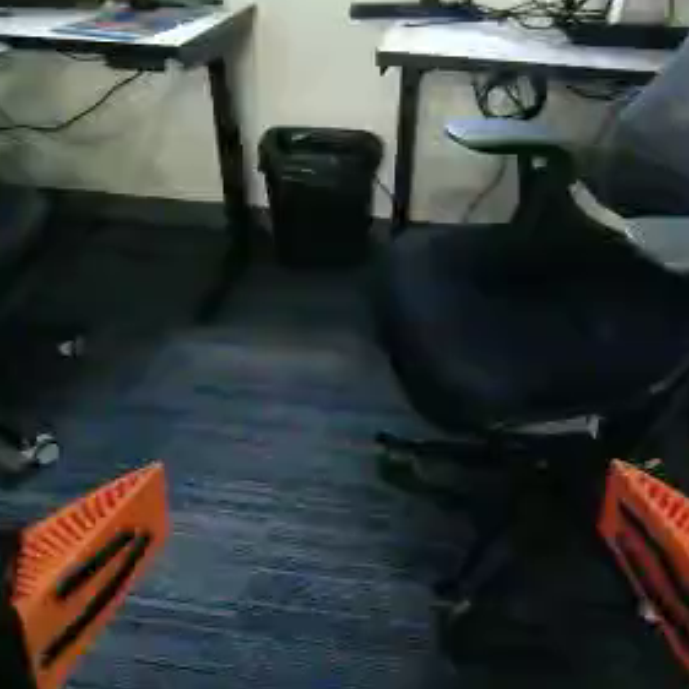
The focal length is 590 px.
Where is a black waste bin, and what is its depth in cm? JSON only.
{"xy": [319, 194], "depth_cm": 183.8}
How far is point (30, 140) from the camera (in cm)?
210.6
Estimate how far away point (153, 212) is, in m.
2.196
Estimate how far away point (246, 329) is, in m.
1.712
